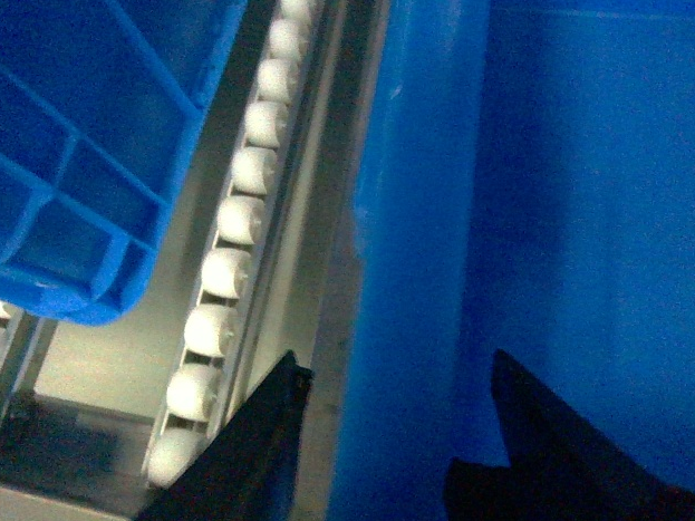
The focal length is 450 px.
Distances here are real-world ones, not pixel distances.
### how far away is point 507,366 from point 629,335
15.1 cm

### how far away is point 40,338 from point 582,430
33.4 cm

### how far away is point 84,151 from point 146,77
6.2 cm

### Hey, which is nearer the camera, point 507,366 or point 629,335?
point 507,366

### 32 cm — is point 637,283 closer than that to the camera? Return a boolean.
true

